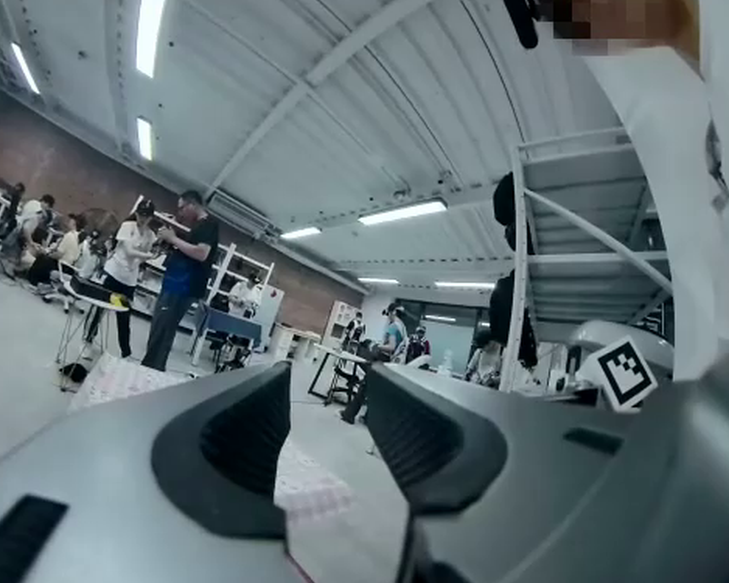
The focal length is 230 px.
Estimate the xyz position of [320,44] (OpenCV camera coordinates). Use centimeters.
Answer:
(-26.8, -186.9, 117.2)

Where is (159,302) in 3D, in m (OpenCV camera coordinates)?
(-1.462, 0.134, 1.328)

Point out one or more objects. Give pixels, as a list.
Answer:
- tablecloth [117,381]

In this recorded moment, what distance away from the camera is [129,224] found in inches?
55.21

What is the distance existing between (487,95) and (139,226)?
317.3cm

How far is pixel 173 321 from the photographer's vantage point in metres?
1.378

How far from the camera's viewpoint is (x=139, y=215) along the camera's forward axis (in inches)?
55.75

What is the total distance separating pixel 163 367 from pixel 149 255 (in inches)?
38.52

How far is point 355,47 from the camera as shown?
1.063 m

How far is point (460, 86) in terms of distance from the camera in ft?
4.482

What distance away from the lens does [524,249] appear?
0.710 meters

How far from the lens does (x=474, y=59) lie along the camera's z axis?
1128mm

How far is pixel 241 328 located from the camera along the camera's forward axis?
115.07 inches
